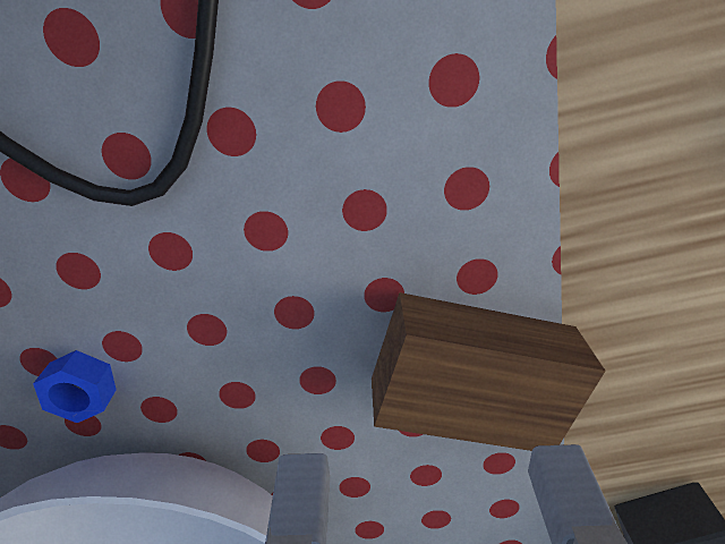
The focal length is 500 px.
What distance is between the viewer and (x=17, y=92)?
121mm

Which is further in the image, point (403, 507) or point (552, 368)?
point (403, 507)

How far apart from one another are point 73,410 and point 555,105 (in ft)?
0.557

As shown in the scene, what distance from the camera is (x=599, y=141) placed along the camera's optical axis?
0.429 feet

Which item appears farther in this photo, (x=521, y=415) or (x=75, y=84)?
(x=521, y=415)

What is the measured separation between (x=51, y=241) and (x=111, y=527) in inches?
4.96

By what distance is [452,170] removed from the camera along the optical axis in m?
0.133

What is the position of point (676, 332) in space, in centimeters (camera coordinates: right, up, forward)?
(10.3, -2.0, 16.3)

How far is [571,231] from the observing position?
0.144 m

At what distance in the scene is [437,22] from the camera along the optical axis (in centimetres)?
11.6

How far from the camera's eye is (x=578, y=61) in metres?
0.121

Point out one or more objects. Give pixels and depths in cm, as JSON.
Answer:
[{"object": "nut", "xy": [71, 396], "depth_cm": 16.4}, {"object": "block", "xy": [480, 374], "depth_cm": 14.1}]

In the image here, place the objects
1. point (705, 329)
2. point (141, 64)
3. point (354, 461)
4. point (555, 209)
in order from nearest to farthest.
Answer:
1. point (141, 64)
2. point (555, 209)
3. point (705, 329)
4. point (354, 461)

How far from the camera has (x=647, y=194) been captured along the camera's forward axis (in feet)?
0.455

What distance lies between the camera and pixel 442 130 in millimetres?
128

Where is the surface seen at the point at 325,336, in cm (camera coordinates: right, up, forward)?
(-1.2, -2.1, 16.0)

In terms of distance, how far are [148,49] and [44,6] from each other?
2.3cm

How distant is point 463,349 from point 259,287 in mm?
63
